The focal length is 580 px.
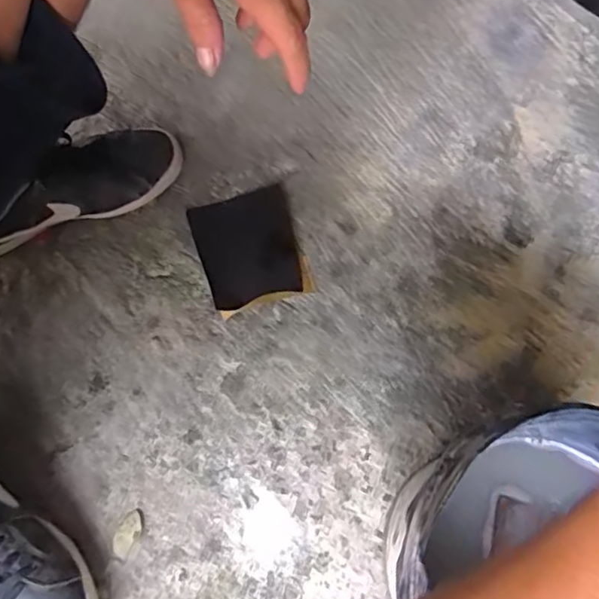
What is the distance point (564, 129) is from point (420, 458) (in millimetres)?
429

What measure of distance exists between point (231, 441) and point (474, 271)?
12.62 inches

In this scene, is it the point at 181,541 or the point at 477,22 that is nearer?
the point at 181,541

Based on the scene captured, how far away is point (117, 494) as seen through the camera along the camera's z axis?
0.592 m

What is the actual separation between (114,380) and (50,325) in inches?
3.95

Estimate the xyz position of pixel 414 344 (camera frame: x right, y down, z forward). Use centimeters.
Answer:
(12.3, 4.6, 63.0)

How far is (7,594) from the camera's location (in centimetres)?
51.5

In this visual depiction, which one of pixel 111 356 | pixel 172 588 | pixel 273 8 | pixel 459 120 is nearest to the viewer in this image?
pixel 273 8

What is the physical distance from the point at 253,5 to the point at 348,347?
388mm

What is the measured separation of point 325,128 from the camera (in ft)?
2.287

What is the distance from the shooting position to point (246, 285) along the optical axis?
614mm

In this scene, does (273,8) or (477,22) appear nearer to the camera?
(273,8)

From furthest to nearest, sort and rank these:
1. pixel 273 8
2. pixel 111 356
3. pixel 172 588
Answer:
pixel 111 356 > pixel 172 588 > pixel 273 8

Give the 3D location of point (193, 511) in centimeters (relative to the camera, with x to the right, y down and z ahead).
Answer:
(-10.5, 20.7, 58.8)

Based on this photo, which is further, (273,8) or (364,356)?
(364,356)

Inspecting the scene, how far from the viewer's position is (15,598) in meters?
0.516

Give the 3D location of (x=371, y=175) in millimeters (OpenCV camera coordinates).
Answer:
(86, -150, 681)

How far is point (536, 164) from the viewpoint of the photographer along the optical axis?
2.234 feet

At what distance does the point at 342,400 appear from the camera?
61.6 centimetres

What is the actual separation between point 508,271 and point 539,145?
16.7cm

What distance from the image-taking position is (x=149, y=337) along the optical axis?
636 millimetres

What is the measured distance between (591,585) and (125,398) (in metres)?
0.509

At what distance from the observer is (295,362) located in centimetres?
62.6
